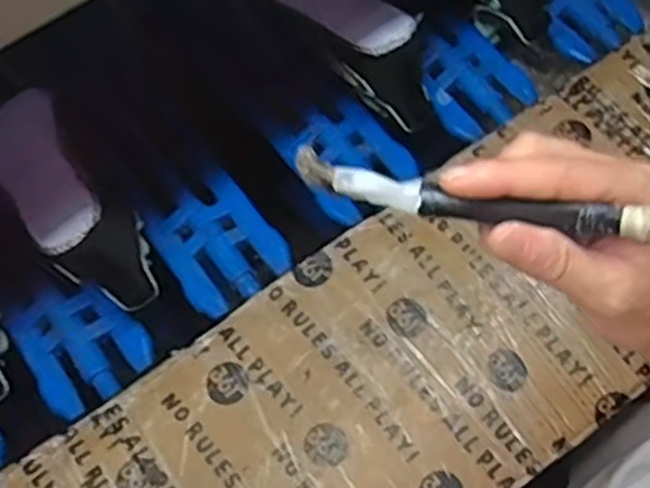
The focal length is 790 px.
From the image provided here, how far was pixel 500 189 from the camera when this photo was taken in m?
0.314

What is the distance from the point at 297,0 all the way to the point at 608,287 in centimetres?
49.8

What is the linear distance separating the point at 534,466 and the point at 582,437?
0.044m

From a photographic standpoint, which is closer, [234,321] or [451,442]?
[451,442]

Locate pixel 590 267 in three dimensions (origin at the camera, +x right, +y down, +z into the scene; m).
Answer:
(0.111, 0.010, 0.317)

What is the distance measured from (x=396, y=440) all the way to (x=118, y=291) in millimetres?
252

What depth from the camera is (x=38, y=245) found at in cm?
63.0

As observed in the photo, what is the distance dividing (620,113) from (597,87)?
0.111ft

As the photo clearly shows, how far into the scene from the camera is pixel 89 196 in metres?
0.632

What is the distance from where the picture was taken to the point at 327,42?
2.299ft

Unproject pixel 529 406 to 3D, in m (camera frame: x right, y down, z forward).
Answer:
(0.157, 0.124, 0.584)

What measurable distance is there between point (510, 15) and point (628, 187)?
0.450 m

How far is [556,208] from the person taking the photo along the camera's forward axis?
318 mm

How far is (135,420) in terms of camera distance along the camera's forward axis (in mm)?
617

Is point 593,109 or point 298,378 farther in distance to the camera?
point 593,109

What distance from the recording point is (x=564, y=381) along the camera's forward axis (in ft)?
1.936

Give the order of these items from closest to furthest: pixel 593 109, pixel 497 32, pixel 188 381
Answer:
1. pixel 188 381
2. pixel 593 109
3. pixel 497 32

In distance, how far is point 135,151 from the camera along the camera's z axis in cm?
74.6

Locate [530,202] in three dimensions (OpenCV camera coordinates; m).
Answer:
(0.085, -0.017, 0.318)

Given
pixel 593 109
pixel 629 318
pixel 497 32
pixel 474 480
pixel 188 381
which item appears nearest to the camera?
pixel 629 318

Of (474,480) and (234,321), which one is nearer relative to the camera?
(474,480)

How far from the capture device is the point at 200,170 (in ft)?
2.452
